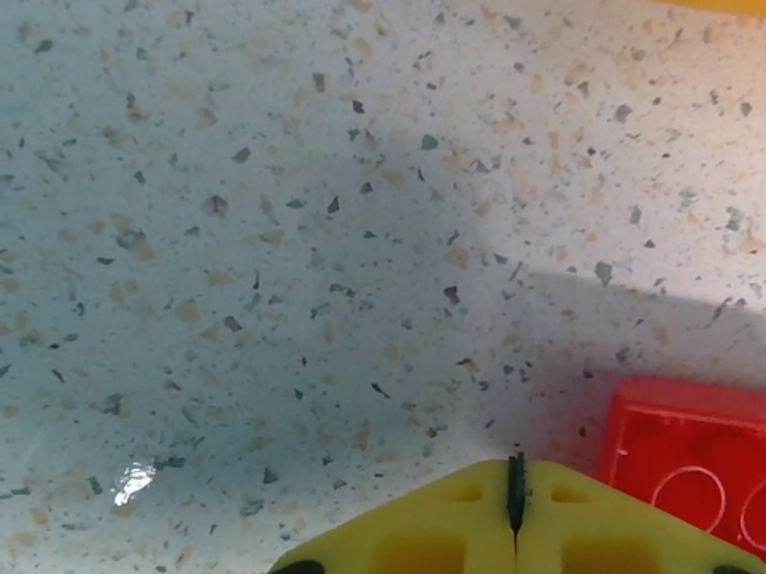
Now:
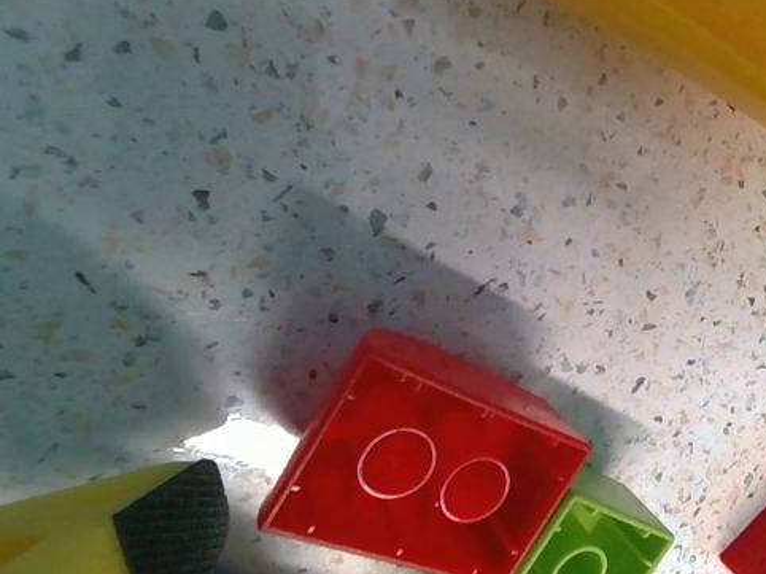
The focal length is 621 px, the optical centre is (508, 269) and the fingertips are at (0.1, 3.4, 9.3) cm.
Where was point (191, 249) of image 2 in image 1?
[454, 341]
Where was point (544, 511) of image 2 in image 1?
out of view
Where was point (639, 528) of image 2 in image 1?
out of view
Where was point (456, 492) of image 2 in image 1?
[756, 520]
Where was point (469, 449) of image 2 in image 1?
[755, 473]
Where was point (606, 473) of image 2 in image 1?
out of view
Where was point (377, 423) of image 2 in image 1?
[655, 470]
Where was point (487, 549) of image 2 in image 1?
out of view
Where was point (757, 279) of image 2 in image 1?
out of view
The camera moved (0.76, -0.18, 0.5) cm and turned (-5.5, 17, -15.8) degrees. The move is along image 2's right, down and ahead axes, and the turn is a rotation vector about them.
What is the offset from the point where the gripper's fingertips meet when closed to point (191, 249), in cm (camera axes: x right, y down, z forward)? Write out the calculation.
In image 1: (454, 341)
Lens distortion: small
Without the rotation = (454, 341) rotated by (5.5, -17, 15.8) degrees = (250, 239)
Disparity in x = 250 - 191 = 59 px
Pixels from centre = 250 - 508 = -258 px
Depth = (focal length · move right - pixels from centre · move ahead) / disparity = (621 · 0.76 - (-258) · 0.5) / 59 = (471.96 - (-129)) / 59 = 600.96 / 59 = 10.2 cm
Right of the camera = (x - centre x) · depth / focal length = (191 - 508) · 10.2 / 621 = -5.2 cm
Down from the camera = (y - centre y) · depth / focal length = (249 - 269) · 10.2 / 621 = -0.3 cm
From the fingertips = (right, down, depth) - fingertips = (-5.2, -0.3, 10.2) - (0.1, 3.4, 9.3) = (-5.3, -3.7, 0.9) cm
Between the fingers? no
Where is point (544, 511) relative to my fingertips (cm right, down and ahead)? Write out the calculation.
In image 1: out of view, so can't triangulate
Depth by eye ≈ 11.1 cm
Right of the camera = (x - centre x) · depth / focal length = (544 - 508) · 11.1 / 621 = 0.6 cm
Down from the camera = (y - centre y) · depth / focal length = (511 - 269) · 11.1 / 621 = 4.3 cm
From the fingertips = (right, down, depth) - fingertips = (0.6, 4.3, 11.1) - (0.1, 3.4, 9.3) = (0.5, 0.9, 1.8) cm
Between the fingers? maybe
